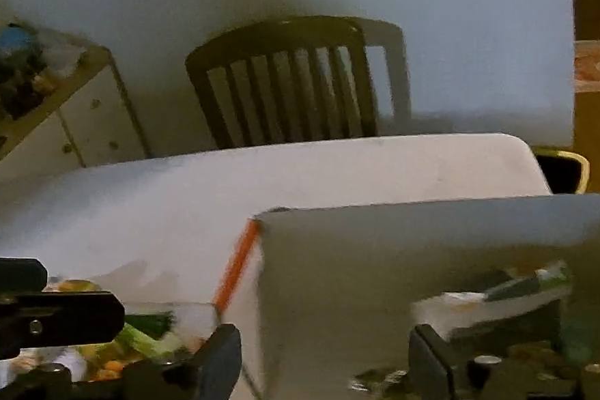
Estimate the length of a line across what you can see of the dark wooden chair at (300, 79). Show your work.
True span ≈ 43.5 cm
Opposite edges: (193, 87), (370, 74)
Span in the image = √((370 - 193)² + (87 - 74)²) = 177 px
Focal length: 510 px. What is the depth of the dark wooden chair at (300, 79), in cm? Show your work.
Depth = focal length · true span / span in the image = 510 · 43.5 / 177 = 125.3 cm
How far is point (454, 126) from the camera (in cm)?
135.5
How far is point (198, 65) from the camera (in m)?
1.19
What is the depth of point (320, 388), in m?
0.37
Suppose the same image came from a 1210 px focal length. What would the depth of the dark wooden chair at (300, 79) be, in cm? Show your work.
Depth = focal length · true span / span in the image = 1210 · 43.5 / 177 = 297.4 cm
